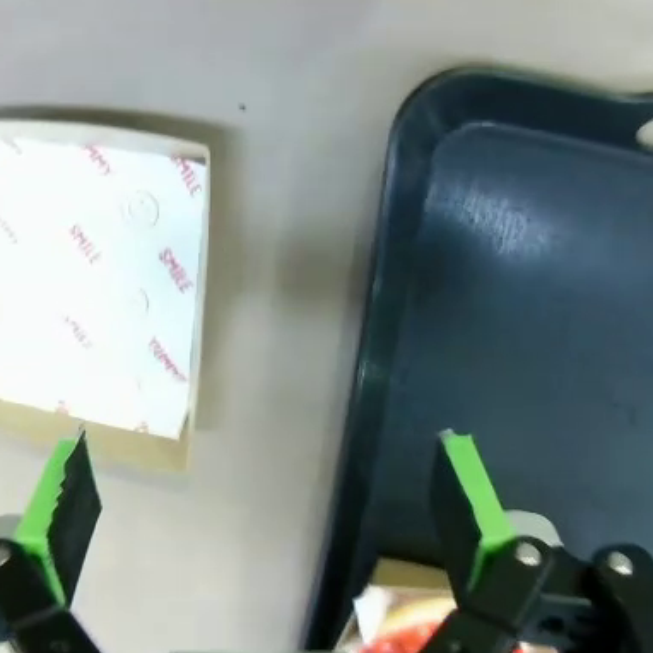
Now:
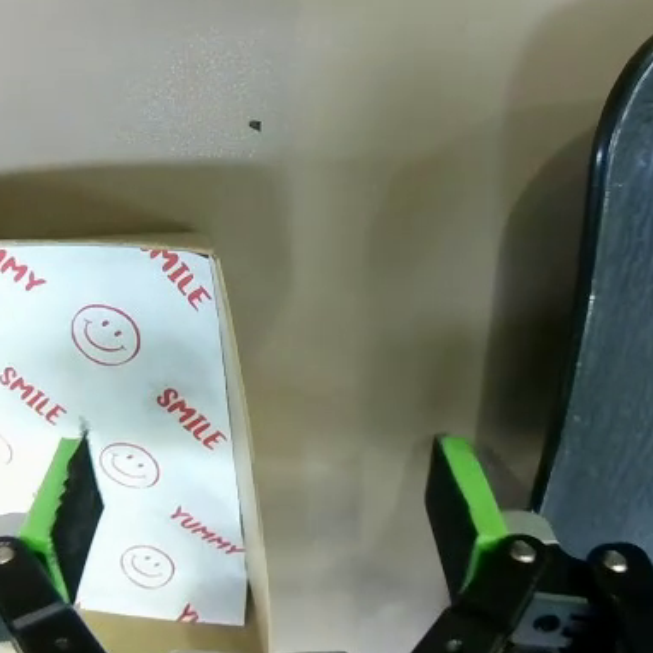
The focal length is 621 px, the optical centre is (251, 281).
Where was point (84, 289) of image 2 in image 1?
[134, 179]
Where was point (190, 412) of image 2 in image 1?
[176, 266]
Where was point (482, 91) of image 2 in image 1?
[359, 108]
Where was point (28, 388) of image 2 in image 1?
[83, 239]
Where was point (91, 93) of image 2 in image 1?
[163, 78]
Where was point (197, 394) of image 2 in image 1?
[183, 254]
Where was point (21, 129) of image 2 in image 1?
[122, 89]
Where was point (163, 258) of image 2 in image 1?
[181, 167]
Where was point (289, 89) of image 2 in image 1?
[261, 93]
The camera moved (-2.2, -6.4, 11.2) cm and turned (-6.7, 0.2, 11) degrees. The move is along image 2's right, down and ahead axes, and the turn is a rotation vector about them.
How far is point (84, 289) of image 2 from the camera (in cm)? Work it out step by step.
In image 1: (134, 179)
Lens distortion: small
Corrected for the turn = (134, 179) rotated by (6.7, -0.2, -11) degrees = (104, 128)
Disparity in y = 128 − 289 = -161 px
Pixels from centre = 128 − 281 = -153 px
Depth = (focal length × move down − pixels from centre × move ahead) / disparity = (621 × (-6.4) − (-153) × 11.2) / (-161) = (-3974.4 − (-1713.6)) / (-161) = -2260.8 / (-161) = 14.0 cm
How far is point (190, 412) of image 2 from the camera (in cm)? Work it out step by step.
In image 1: (176, 266)
Lens distortion: small
Corrected for the turn = (176, 266) rotated by (6.7, -0.2, -11) degrees = (165, 208)
Disparity in y = 208 − 412 = -204 px
Pixels from centre = 208 − 281 = -73 px
Depth = (focal length × move down − pixels from centre × move ahead) / disparity = (621 × (-6.4) − (-73) × 11.2) / (-204) = (-3974.4 − (-817.6)) / (-204) = -3156.8 / (-204) = 15.5 cm
